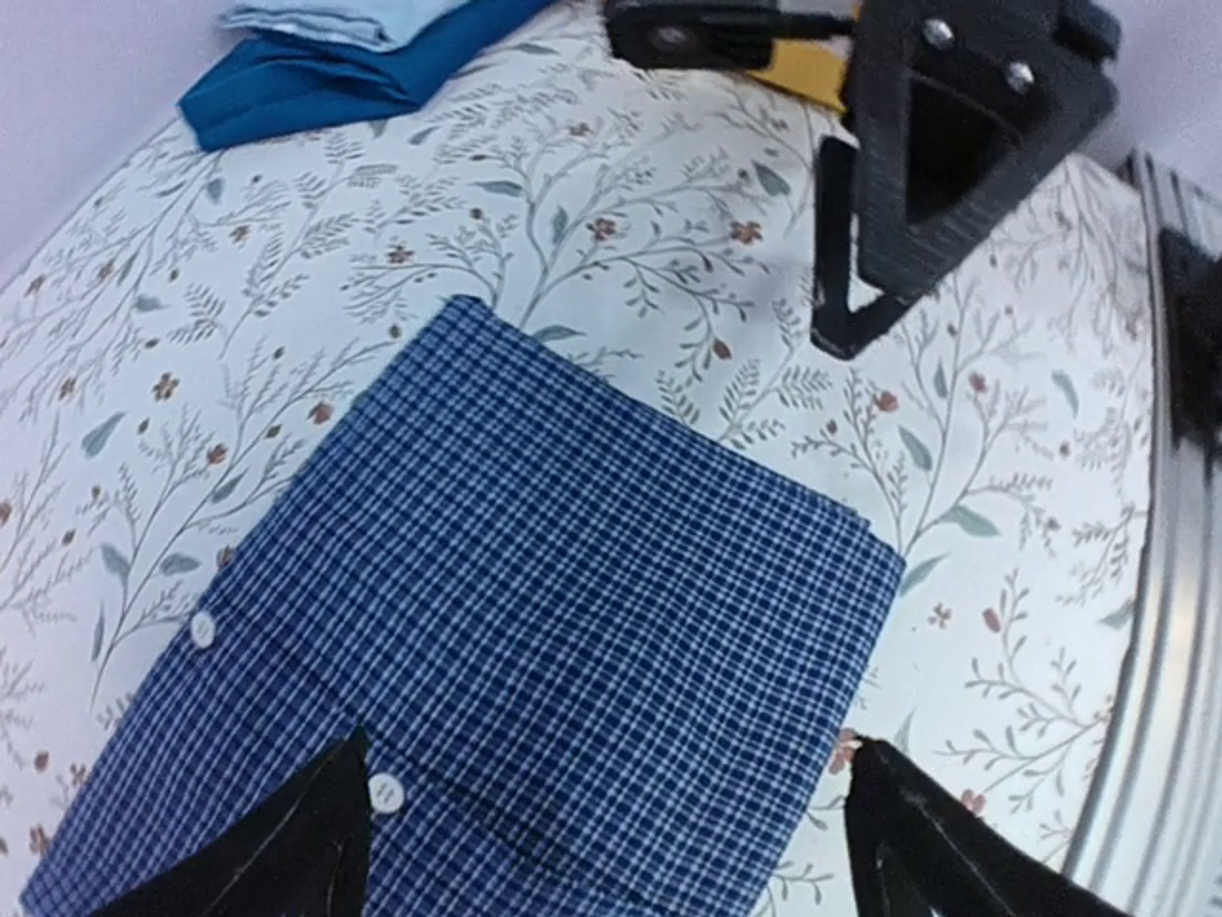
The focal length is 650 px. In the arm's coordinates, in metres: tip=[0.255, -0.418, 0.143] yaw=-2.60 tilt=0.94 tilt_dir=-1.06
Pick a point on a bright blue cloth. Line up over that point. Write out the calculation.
Bright blue cloth: at (281, 85)
Where the gripper would land: (594, 774)
Offset right in the picture ≈ -0.210 m
Offset up in the picture ≈ 0.376 m
Picture right, in the arm's axes = (cos(yaw), sin(yaw)) = (cos(-2.60), sin(-2.60)) = (-0.857, -0.516)
Picture up, in the arm's axes = (-sin(yaw), cos(yaw)) = (0.516, -0.857)
Move = offset right * picture right + offset up * picture up = -0.210 * (-0.857, -0.516) + 0.376 * (0.516, -0.857) = (0.374, -0.214) m
New position = tip + move = (0.255, -0.418) + (0.374, -0.214) = (0.629, -0.632) m
Distance to move = sqrt(0.374^2 + (-0.214)^2) = 0.431 m
Lined up already (within 0.02 m)? 0.431 >= 0.02, so no
